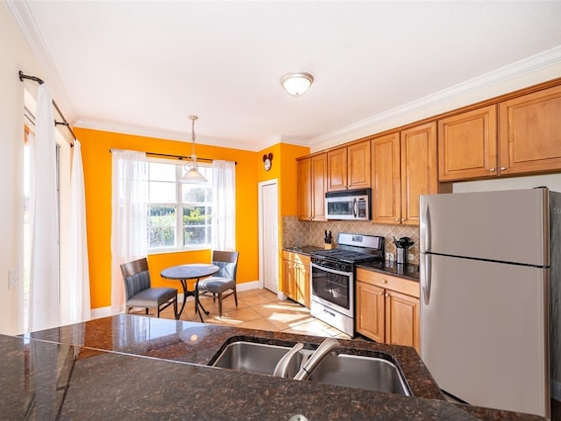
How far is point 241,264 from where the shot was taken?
4697 mm

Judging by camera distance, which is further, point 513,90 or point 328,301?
point 328,301

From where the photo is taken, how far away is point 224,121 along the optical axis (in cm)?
351

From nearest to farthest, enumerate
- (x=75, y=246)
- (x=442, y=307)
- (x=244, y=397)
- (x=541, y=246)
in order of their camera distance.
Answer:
(x=244, y=397), (x=541, y=246), (x=442, y=307), (x=75, y=246)

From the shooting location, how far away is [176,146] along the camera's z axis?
4094 millimetres

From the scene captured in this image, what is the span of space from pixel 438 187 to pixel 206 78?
251cm

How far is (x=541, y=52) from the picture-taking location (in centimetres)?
207

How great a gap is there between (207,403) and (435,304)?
2190 millimetres

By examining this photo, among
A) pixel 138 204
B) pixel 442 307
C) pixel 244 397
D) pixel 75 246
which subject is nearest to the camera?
pixel 244 397

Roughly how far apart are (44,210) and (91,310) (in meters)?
2.39

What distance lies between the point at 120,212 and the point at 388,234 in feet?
12.2

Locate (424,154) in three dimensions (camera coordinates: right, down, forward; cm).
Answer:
(150, -58, 269)

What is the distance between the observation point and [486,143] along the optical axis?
2.24 metres

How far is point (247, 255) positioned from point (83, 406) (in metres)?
4.33

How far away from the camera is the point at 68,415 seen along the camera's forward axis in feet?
1.47

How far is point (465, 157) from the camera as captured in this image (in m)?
2.37

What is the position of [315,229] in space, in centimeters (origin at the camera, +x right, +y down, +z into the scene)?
(62, 34, 452)

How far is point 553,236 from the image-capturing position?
210cm

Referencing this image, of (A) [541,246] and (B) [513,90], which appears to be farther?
(B) [513,90]

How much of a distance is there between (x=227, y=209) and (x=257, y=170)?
1005 mm

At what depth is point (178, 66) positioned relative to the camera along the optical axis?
2171 mm

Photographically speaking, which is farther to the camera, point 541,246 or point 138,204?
point 138,204

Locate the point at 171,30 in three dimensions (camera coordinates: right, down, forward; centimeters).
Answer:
(-76, -126, 174)
